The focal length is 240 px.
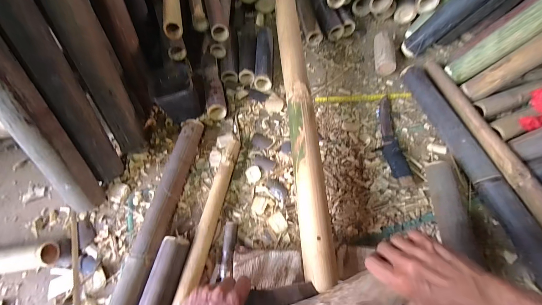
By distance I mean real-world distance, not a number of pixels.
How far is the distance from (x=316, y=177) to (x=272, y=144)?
21.3cm

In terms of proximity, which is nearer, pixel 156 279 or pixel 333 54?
pixel 156 279

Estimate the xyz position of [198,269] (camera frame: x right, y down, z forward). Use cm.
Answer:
(-14.8, 23.9, 47.9)

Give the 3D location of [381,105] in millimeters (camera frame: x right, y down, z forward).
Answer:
(328, -139, 697)

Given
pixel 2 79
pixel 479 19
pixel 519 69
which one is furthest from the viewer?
pixel 479 19

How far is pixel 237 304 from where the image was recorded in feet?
1.151

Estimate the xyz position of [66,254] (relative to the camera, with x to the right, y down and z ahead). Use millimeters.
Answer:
(-465, 233, 534)

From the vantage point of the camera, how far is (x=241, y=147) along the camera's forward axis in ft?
2.153

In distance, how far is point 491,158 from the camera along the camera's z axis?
54.8 centimetres

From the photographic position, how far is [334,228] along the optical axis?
54.4cm

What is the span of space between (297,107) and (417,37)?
509 millimetres

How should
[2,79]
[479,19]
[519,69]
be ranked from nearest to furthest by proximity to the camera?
[2,79] < [519,69] < [479,19]

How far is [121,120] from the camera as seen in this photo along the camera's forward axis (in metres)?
0.585

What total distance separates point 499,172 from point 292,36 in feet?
1.933

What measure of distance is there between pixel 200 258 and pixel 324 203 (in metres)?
0.279

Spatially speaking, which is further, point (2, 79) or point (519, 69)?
point (519, 69)

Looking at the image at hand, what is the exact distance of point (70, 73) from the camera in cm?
48.5

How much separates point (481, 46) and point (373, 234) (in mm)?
600

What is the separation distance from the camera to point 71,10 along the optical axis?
1.472 ft

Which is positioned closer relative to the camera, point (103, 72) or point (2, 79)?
point (2, 79)

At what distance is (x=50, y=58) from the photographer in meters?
0.449

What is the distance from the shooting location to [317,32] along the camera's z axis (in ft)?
2.637

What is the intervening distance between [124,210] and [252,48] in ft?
2.009
